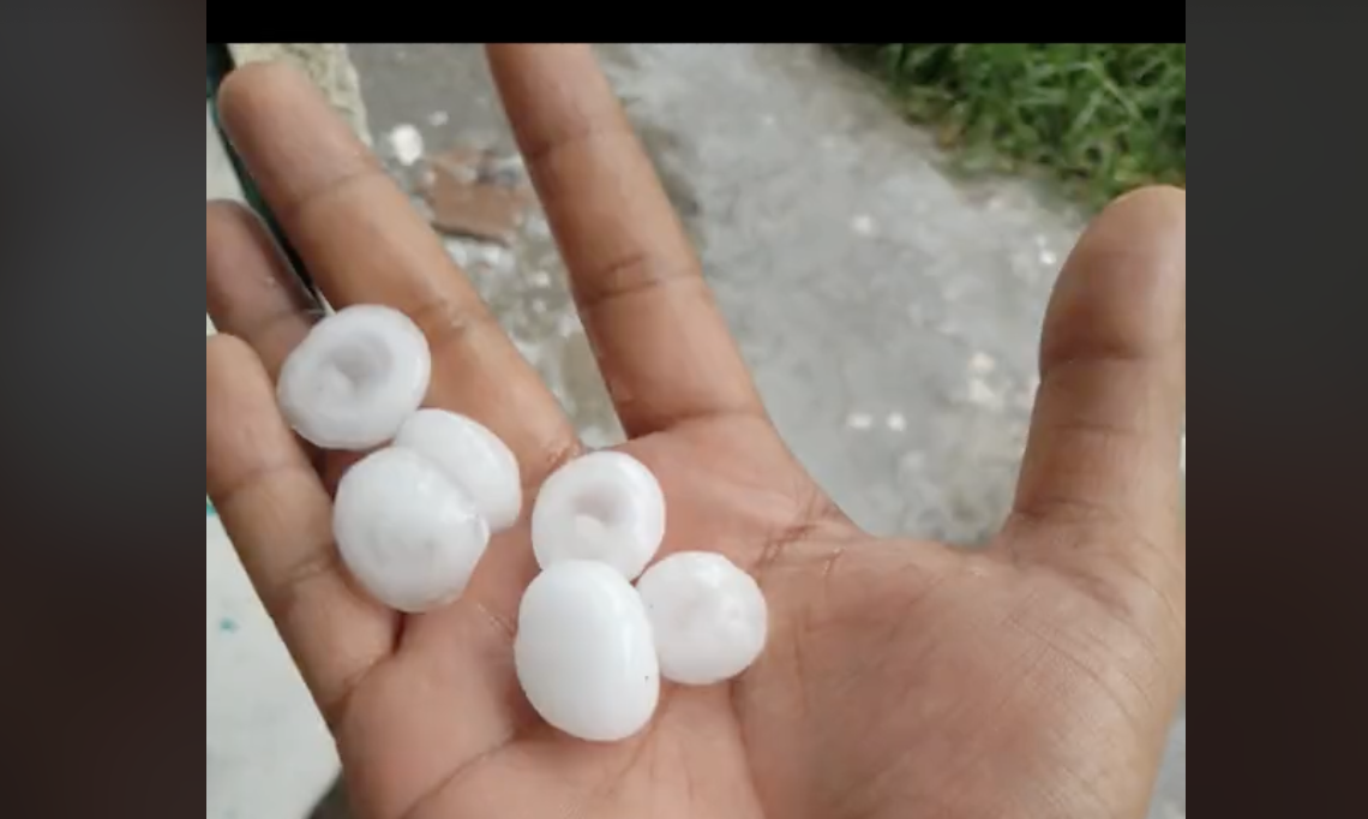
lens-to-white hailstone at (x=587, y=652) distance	13 inches
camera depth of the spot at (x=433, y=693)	13 inches
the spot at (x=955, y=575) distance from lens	14 inches
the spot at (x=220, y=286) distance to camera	15 inches
